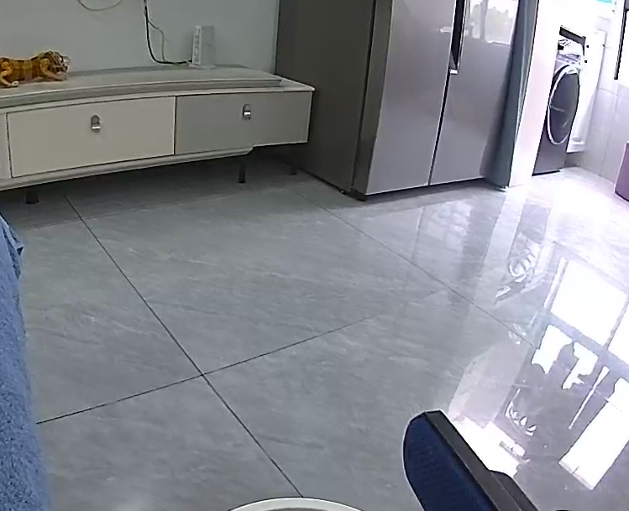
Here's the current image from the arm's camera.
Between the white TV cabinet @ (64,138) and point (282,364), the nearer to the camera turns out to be point (282,364).
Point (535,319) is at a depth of 4.7 ft.
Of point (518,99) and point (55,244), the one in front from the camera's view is point (55,244).
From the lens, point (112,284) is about 4.0 ft away.
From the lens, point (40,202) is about 5.2 ft away.
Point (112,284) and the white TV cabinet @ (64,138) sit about 1.9 ft from each other.
